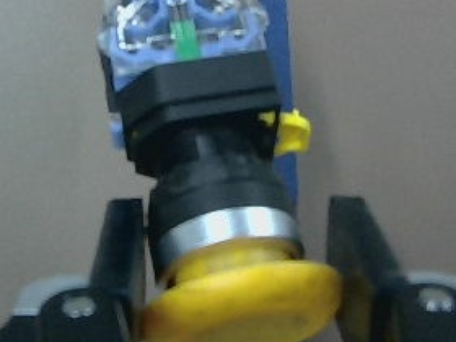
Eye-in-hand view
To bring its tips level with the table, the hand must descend 4.7 centimetres.
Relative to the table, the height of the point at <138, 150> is 6.8 centimetres.
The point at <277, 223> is 7.5 centimetres above the table.
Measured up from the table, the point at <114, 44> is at 7.1 centimetres.
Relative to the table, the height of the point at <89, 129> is 0.0 centimetres.
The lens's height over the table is 20.1 centimetres.
